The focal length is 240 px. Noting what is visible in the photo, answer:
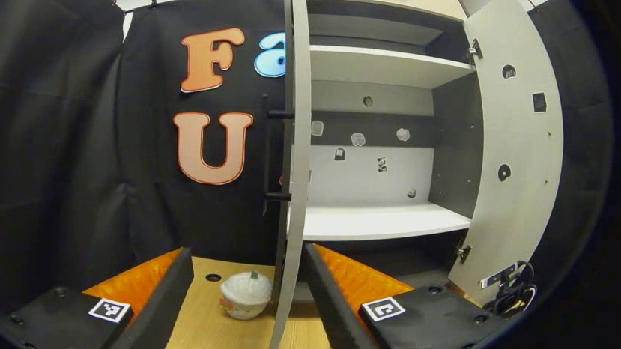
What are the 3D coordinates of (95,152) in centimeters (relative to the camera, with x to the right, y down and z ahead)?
(-89.1, -7.1, 70.6)

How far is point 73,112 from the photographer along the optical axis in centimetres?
57.1

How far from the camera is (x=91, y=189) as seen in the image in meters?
0.70

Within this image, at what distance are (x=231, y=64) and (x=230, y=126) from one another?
295 millimetres

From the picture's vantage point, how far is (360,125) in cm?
73.5

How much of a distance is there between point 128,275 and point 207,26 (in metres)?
1.10

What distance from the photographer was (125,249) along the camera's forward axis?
2.771ft

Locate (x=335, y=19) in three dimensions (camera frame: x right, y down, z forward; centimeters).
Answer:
(11.7, -53.6, 60.5)

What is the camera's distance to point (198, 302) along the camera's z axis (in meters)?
0.68

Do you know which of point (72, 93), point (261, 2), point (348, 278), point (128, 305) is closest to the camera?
point (128, 305)

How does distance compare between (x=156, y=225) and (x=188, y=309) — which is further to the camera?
(x=156, y=225)

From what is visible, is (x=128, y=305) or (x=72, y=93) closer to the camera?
(x=128, y=305)

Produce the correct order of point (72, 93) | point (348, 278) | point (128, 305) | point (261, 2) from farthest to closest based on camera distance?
point (261, 2), point (72, 93), point (348, 278), point (128, 305)

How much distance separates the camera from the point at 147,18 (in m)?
0.72

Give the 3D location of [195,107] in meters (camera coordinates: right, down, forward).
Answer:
(-0.441, -0.295, 0.821)

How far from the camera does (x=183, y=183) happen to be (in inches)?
34.27

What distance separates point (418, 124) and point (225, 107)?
28.71 inches

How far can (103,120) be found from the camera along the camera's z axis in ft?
2.37

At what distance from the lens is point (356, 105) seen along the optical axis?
72.1cm

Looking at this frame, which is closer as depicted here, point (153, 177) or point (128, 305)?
point (128, 305)

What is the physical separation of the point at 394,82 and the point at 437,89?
0.18 metres

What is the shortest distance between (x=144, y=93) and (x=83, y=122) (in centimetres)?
32.5

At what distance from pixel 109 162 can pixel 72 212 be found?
1.038 feet
